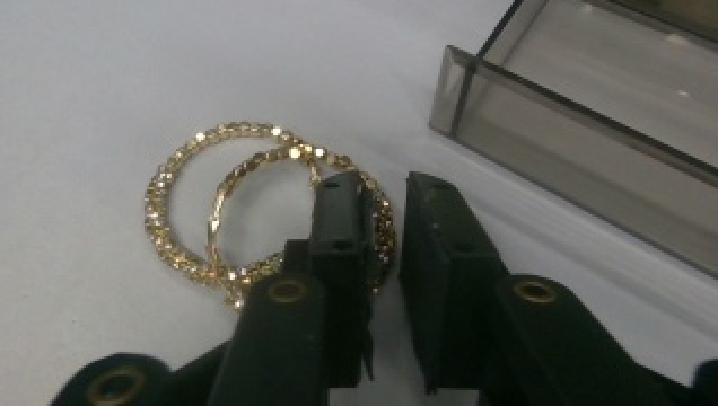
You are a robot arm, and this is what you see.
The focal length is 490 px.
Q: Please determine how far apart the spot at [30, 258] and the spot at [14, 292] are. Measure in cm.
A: Looks like 0.8 cm.
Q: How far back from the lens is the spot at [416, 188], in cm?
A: I'd estimate 9.5 cm.
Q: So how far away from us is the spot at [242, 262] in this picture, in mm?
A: The depth is 111 mm.
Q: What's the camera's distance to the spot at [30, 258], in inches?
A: Roughly 4.3 in.
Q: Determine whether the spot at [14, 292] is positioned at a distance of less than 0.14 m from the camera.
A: Yes
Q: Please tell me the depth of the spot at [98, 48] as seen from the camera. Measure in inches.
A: It's 5.5 in away.
